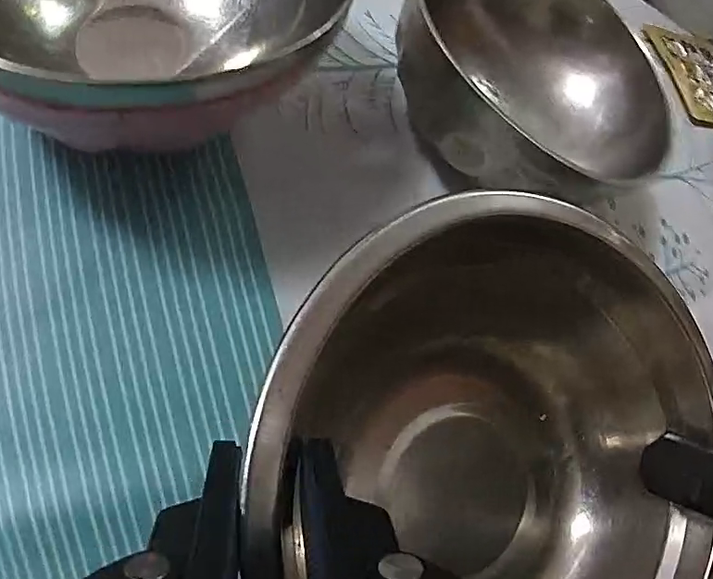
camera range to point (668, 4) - 33cm
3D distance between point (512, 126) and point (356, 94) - 8cm
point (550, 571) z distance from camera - 16cm
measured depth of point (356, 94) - 20cm
